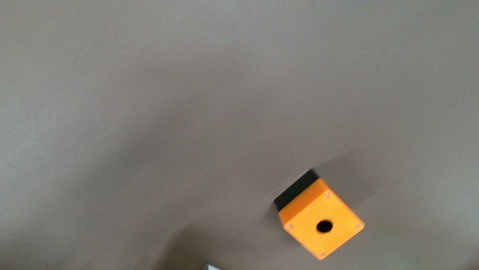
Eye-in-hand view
Depth estimate for the orange box, please. Answer in centimeters. Roughly is fine.

41 centimetres

In this image, is the orange box narrower than 4 centimetres? Return a boolean.

false

